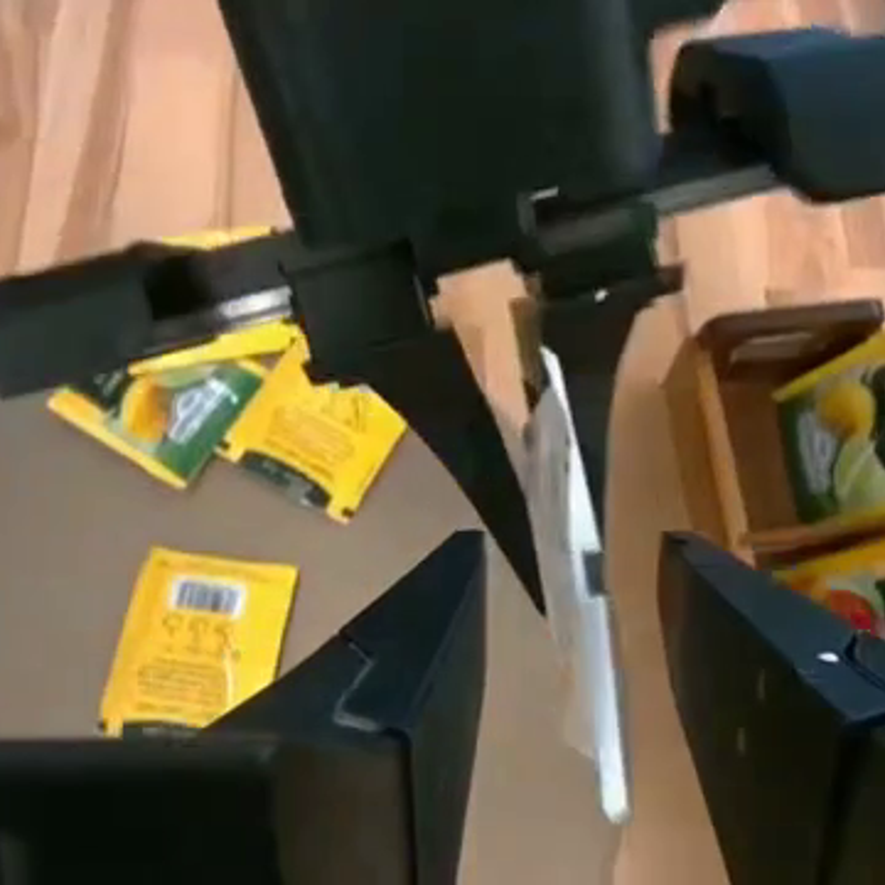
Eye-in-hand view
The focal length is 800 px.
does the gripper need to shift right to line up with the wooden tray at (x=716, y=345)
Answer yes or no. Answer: Yes.
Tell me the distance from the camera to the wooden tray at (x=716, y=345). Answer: Approx. 0.31 metres.
